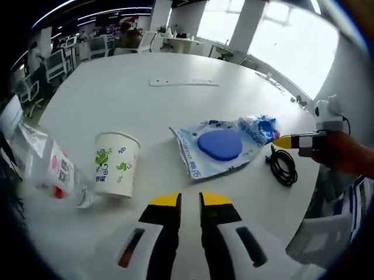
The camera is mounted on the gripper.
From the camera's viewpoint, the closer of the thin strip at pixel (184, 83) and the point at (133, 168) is the point at (133, 168).
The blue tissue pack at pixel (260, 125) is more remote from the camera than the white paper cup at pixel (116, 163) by 185 millimeters.
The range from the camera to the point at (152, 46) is 1897 millimeters.
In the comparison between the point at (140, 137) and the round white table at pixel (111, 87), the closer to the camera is the point at (140, 137).
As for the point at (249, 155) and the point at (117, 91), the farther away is the point at (117, 91).
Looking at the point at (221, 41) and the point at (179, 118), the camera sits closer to the point at (179, 118).
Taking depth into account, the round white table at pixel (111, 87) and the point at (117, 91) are 46 millimeters apart.
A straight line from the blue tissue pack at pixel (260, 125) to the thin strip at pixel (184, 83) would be 296 millimeters long.
